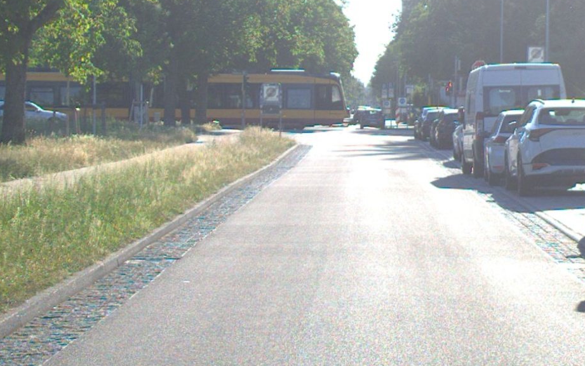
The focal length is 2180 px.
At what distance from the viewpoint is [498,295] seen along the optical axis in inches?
688

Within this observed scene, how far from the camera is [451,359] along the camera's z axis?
1271cm

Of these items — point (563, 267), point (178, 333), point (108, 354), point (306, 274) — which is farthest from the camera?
point (563, 267)

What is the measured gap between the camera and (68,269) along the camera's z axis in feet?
60.3

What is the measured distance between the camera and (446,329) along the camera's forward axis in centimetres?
1443

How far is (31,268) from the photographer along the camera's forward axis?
16.7m

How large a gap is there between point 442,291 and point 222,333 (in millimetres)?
3868

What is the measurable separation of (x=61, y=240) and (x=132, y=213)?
528 cm

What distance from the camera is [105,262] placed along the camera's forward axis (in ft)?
64.4

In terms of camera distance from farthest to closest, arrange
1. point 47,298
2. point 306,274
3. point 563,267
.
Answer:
point 563,267 → point 306,274 → point 47,298

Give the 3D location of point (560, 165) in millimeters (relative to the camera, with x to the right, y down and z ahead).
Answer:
(4494, -286, 36338)

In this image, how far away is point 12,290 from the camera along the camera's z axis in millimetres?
16272

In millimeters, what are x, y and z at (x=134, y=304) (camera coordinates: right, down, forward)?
(-1210, 924, 16817)

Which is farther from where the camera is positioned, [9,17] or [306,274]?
[9,17]

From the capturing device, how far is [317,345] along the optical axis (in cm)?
1332

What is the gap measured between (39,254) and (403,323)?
4977 mm

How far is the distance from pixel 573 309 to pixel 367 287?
7.13 ft

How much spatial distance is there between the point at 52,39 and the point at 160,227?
27564 mm

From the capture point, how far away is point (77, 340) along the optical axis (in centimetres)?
1395

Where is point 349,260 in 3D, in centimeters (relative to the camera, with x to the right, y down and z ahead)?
(56, 76, 2126)

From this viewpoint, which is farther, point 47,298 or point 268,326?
point 47,298

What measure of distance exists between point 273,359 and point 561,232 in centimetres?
1486
